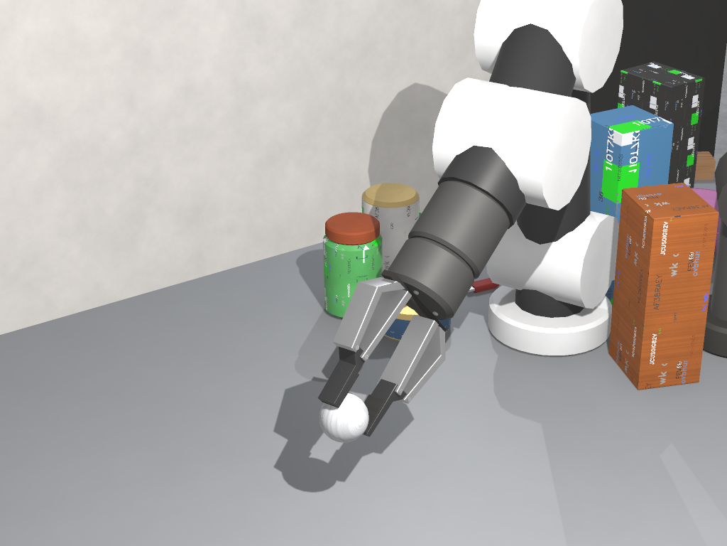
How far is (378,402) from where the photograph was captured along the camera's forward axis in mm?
1204

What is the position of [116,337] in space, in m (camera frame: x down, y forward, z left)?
(0.071, 1.524, 0.273)

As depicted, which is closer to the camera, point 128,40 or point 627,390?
point 627,390

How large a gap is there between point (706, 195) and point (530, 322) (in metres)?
0.42

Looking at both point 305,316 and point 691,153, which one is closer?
point 305,316

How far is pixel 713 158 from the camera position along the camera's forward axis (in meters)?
1.92

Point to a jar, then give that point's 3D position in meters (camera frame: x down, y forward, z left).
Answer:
[349,257], at (-0.017, 1.516, 0.015)

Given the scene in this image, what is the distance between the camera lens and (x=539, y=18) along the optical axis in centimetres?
130.1

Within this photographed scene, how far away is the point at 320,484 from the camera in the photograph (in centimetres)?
126.8

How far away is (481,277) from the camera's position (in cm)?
165.3

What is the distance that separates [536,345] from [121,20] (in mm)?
739

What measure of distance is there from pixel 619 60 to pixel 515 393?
6.680 feet

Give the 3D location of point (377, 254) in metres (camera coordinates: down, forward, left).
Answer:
(-0.021, 1.530, -0.015)

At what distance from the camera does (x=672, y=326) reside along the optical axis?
4.562ft

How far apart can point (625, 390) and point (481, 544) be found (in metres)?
0.30

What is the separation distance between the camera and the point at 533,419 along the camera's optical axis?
1.37m

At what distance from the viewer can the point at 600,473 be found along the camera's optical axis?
4.207 ft

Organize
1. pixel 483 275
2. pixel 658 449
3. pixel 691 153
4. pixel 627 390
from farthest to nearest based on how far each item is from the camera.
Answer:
pixel 691 153
pixel 483 275
pixel 627 390
pixel 658 449

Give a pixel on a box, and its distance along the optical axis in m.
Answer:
(662, 284), 1.366 m
